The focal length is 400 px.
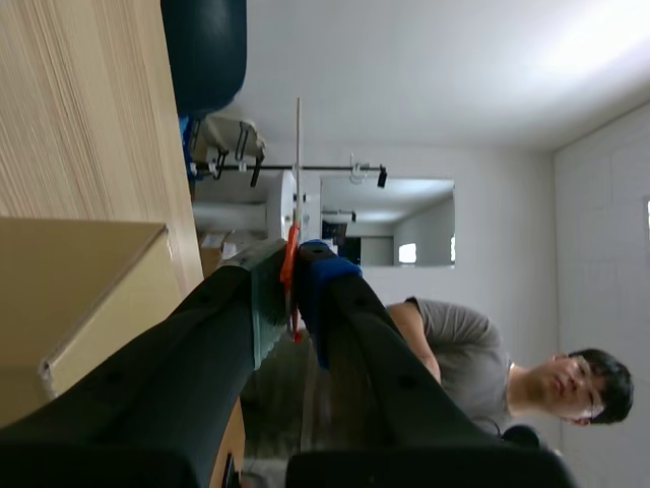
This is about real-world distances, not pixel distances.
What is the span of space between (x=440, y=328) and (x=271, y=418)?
522mm

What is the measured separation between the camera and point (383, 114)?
2.022m

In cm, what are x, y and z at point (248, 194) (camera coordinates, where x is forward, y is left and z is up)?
(236.8, 49.2, 27.9)

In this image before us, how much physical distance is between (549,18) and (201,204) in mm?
1810

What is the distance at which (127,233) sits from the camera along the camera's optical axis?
184 mm

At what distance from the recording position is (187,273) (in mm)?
542

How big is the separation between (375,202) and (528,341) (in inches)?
52.59

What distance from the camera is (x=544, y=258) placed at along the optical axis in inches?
96.15

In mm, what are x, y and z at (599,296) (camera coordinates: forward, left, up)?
(2079, -1423, -290)

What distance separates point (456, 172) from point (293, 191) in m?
1.027

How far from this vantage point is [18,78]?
22.9 cm

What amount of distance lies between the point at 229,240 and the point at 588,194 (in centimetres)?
199.7

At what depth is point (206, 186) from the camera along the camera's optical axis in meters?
2.363

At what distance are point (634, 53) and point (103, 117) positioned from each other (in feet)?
5.921

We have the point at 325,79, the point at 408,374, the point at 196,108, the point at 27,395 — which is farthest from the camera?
the point at 325,79

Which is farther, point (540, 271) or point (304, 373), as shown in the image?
point (540, 271)

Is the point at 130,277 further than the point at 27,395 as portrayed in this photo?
Yes

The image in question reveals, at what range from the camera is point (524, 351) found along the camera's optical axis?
95.68 inches

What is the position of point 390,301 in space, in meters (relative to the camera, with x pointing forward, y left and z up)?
(2.491, -0.372, -0.374)

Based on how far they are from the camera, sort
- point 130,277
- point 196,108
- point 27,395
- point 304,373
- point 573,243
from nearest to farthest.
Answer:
1. point 27,395
2. point 130,277
3. point 196,108
4. point 304,373
5. point 573,243

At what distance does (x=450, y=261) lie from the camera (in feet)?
8.200

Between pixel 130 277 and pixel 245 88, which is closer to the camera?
pixel 130 277

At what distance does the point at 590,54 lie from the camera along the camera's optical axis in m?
1.449
